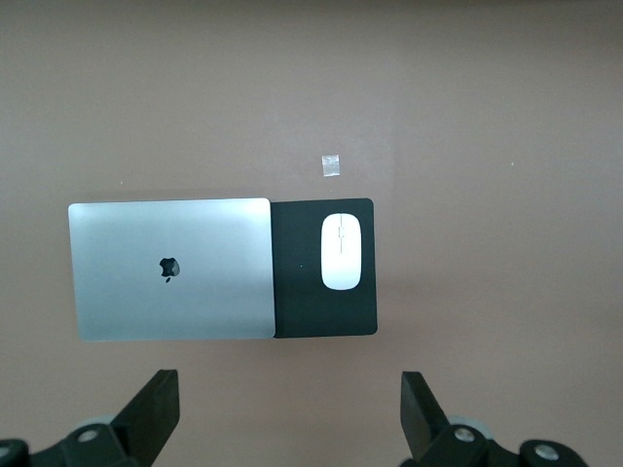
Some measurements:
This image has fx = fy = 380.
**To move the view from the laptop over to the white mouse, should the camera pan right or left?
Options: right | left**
right

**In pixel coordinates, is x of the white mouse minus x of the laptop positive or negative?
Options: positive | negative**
positive

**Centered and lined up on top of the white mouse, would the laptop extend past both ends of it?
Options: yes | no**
yes

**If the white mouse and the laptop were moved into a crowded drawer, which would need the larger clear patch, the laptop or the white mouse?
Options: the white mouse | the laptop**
the laptop

